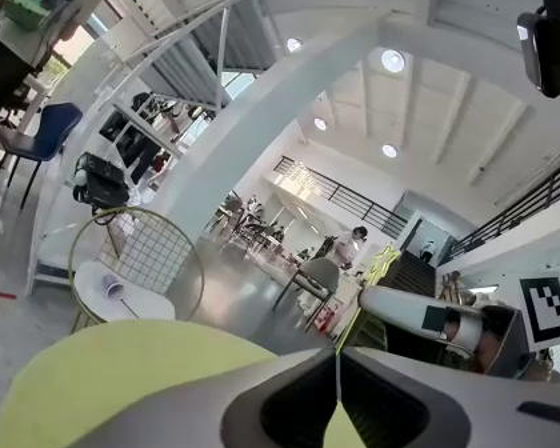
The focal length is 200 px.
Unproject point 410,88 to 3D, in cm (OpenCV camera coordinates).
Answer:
(316.6, -378.2, 418.1)

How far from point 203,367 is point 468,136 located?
699.2 centimetres

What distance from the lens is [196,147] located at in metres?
1.01

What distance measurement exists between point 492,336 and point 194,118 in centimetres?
196.4

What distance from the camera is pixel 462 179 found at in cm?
495.4

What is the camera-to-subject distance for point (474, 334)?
8.9 centimetres

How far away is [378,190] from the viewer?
19.605 ft

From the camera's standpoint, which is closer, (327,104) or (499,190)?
(499,190)

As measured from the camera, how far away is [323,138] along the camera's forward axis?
7.45 meters

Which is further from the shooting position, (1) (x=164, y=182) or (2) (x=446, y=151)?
(2) (x=446, y=151)

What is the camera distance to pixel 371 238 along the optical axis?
549.5 cm

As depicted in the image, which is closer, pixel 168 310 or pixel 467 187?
pixel 168 310

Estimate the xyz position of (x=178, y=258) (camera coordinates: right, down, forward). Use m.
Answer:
(-0.534, 0.164, 1.038)

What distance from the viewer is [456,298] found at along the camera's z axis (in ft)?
8.14

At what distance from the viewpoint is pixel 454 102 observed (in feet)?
11.48

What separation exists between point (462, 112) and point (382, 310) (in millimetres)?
6511

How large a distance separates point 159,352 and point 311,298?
2642 millimetres
